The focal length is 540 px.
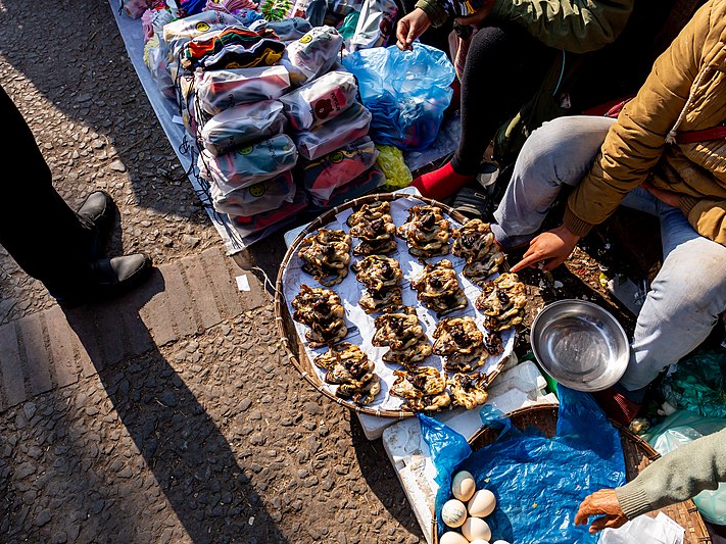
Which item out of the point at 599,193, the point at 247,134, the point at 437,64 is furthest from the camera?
the point at 437,64

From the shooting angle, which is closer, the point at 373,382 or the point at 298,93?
the point at 373,382

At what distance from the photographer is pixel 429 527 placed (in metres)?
2.08

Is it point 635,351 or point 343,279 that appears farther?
point 343,279

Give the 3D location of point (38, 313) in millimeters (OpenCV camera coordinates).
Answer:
(-1676, 216, 2818)

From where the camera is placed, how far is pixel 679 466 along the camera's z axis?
1609mm

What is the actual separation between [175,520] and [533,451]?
1.53m

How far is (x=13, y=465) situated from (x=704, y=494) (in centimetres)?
288

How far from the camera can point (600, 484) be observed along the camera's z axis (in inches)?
82.8

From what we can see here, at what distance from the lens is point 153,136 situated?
136 inches

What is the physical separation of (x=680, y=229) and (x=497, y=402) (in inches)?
40.9

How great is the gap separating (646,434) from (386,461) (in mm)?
1148

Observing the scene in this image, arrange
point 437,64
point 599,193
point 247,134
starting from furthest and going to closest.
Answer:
point 437,64 → point 247,134 → point 599,193

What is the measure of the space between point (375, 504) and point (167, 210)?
2001mm

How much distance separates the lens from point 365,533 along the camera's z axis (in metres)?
2.29

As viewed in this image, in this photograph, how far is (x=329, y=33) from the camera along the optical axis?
111 inches

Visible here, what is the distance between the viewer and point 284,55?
2.83 m

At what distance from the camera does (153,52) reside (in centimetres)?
336

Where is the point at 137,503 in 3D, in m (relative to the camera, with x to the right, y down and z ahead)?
(-0.97, 1.00, 2.34)

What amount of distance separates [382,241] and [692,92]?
1406 millimetres

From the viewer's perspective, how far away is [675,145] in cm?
210

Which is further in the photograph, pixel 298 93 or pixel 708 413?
pixel 298 93

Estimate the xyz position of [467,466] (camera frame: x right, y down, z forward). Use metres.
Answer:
(0.42, 0.78, 2.15)
